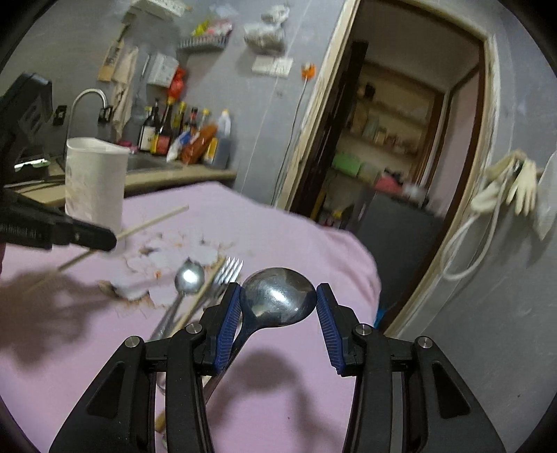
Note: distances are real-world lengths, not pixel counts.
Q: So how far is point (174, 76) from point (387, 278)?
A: 160.5 centimeters
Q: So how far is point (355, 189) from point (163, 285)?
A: 202.5 centimeters
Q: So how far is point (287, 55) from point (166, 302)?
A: 95.2 centimeters
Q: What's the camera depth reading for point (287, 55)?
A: 66.5 centimeters
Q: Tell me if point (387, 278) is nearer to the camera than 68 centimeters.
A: no
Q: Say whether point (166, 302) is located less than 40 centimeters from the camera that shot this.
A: yes
